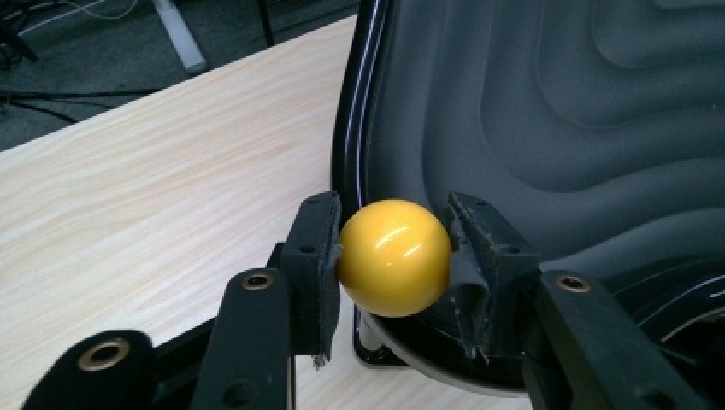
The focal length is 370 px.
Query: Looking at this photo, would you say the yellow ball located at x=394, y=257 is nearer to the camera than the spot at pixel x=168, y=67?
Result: Yes
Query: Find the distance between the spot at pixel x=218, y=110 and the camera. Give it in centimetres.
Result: 30.8 centimetres
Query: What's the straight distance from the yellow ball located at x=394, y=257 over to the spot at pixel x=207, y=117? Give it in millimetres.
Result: 268 millimetres
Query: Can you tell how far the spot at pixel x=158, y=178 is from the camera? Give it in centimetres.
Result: 27.4 centimetres
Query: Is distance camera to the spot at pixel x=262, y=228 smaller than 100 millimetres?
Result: No
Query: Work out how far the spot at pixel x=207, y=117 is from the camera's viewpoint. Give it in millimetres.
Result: 304 millimetres
